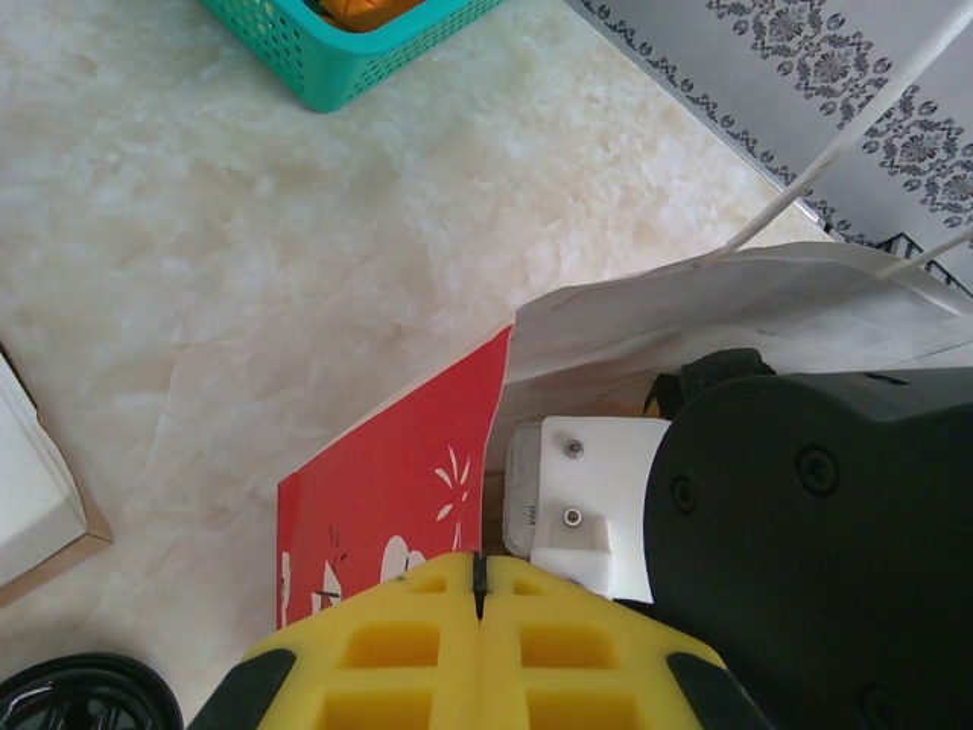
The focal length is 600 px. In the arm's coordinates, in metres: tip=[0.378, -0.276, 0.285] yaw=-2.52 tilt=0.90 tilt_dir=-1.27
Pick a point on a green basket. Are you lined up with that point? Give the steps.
Green basket: at (329, 64)
Spot straight below the gripper: (298, 601)
Error right in the picture: about -0.025 m (measured parallel to the ground, though from here the point appears right of the landing spot)
Error up in the picture: about 0.301 m
Picture right, in the arm's axes = (cos(yaw), sin(yaw)) = (cos(-2.52), sin(-2.52)) = (-0.813, -0.582)
Picture up, in the arm's axes = (-sin(yaw), cos(yaw)) = (0.582, -0.813)
Move = error right * picture right + error up * picture up = -0.025 * (-0.813, -0.582) + 0.301 * (0.582, -0.813) = (0.196, -0.230) m
New position = tip + move = (0.378, -0.276) + (0.196, -0.230) = (0.574, -0.506) m
Length of the move = sqrt(0.196^2 + (-0.230)^2) = 0.302 m
Lined up (within 0.02 m)? 0.302 >= 0.02, so no
